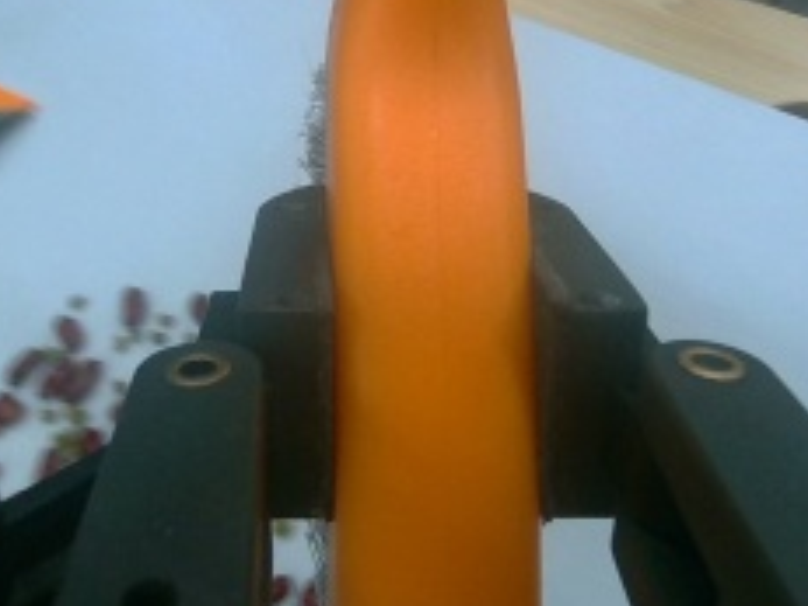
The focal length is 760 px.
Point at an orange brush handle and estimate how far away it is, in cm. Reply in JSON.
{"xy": [431, 562], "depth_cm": 7.9}
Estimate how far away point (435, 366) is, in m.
0.081
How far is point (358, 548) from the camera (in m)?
0.081
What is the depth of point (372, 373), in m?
0.082
